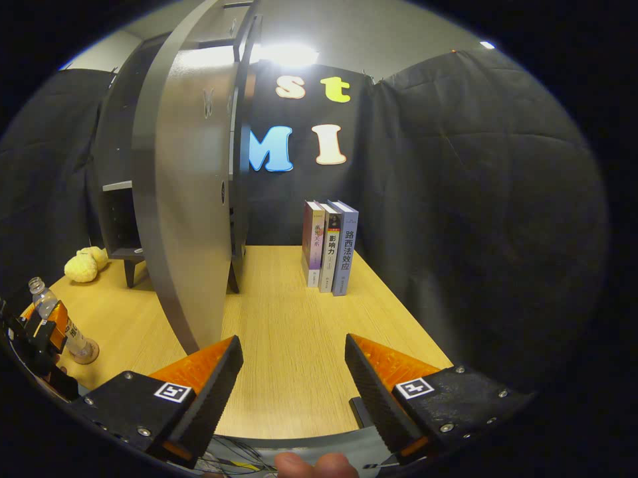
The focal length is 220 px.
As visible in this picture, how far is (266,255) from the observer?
75.9 cm

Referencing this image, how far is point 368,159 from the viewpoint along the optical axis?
1114 millimetres

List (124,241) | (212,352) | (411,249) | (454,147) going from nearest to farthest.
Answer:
(212,352), (124,241), (454,147), (411,249)

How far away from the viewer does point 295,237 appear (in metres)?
1.073

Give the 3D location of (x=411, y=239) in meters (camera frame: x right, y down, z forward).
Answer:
(0.421, 0.003, 0.900)

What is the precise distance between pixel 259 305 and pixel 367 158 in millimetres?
1034

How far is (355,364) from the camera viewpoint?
11.2 cm

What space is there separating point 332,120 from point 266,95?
418 millimetres

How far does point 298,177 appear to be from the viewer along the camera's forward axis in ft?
3.398

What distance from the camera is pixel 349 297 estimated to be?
1.858ft

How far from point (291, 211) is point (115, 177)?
816 millimetres

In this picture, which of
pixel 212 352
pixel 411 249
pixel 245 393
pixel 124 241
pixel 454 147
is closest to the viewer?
pixel 212 352

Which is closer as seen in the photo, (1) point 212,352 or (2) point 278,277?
(1) point 212,352

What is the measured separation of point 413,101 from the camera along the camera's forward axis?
30.93 inches

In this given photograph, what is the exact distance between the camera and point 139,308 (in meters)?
0.358

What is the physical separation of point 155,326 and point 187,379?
409 mm

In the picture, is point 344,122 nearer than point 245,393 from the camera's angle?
No

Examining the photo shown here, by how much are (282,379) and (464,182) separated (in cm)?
86.4

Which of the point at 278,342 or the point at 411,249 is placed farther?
the point at 411,249

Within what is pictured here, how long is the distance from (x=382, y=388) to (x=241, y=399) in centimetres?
31.7

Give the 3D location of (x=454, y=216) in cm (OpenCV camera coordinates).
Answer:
(53.0, -9.9, 70.1)

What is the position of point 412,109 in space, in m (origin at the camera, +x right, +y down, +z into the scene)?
(0.496, -0.729, 0.807)

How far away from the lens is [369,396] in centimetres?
7.9
